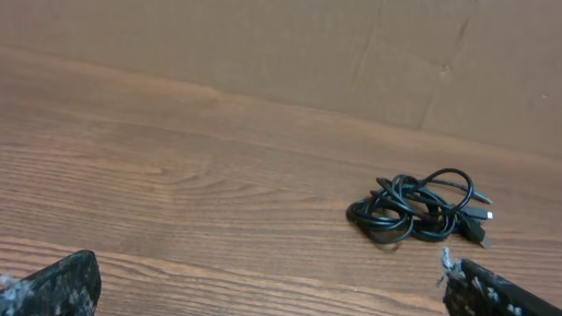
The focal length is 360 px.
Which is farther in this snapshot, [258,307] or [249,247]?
[249,247]

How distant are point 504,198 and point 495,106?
0.212 m

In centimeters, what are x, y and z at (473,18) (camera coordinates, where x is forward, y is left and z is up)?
(55.7, -30.7, 22.3)

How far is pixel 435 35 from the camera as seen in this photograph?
57.0cm

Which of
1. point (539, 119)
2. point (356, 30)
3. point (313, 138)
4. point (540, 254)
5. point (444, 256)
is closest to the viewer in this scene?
point (444, 256)

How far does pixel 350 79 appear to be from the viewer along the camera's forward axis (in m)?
0.606

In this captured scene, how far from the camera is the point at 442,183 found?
0.498m

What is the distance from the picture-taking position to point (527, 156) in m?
0.657

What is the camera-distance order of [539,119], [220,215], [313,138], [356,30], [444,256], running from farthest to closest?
[539,119] > [356,30] > [313,138] > [444,256] > [220,215]

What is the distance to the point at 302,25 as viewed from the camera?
55.9 centimetres

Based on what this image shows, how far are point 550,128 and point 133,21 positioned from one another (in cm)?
76.4

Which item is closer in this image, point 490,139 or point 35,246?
point 35,246

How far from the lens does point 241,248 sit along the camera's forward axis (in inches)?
12.62

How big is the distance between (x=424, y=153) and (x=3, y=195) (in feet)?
1.776

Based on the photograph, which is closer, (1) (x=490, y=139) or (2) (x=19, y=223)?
(2) (x=19, y=223)

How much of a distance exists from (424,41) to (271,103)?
0.888ft

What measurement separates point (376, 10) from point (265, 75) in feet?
0.675

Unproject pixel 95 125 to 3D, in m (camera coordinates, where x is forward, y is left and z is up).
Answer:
(0.433, 0.228, 0.040)

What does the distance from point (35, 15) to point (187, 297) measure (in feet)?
1.741

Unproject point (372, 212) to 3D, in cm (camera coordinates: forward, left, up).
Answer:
(38.7, -9.9, -5.9)

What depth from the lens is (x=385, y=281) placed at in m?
0.326

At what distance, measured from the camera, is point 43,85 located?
48.4 centimetres

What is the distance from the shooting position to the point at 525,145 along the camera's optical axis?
0.683 metres
